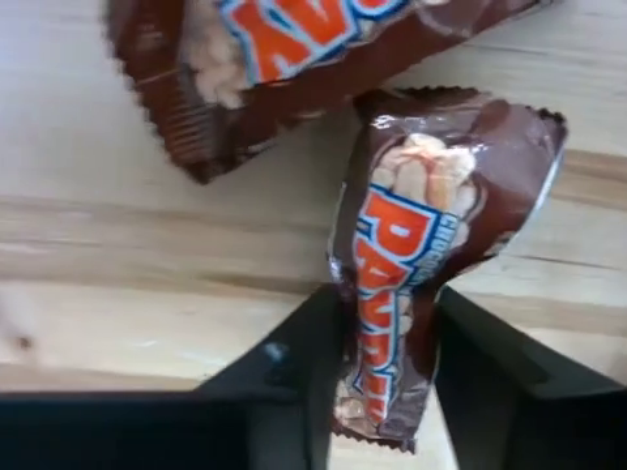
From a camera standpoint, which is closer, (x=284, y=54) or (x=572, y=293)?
(x=284, y=54)

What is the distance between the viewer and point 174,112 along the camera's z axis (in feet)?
0.247

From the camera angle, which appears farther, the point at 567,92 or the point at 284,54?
the point at 567,92

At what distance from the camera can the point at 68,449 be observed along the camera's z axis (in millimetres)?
37

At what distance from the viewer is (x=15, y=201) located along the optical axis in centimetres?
11.3

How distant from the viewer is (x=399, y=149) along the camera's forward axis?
0.226 feet

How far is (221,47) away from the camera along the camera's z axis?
2.67 inches

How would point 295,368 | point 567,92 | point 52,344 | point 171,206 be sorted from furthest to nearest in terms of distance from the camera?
1. point 52,344
2. point 171,206
3. point 567,92
4. point 295,368

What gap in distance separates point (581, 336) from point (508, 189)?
3.24 inches

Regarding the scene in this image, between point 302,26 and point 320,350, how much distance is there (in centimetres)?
5.1

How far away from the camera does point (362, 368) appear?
9.0 centimetres

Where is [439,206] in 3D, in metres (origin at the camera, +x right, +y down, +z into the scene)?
(0.021, -0.005, 0.069)

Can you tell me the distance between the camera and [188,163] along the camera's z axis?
82 millimetres

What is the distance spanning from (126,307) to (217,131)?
0.246 ft

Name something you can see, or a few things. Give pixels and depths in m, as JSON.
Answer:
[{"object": "dark brown-red bar", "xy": [425, 248], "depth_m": 0.073}]

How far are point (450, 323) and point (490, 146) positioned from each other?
3.6 cm

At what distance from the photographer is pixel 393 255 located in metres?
0.075

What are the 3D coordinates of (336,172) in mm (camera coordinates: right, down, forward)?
(6, -15, 101)
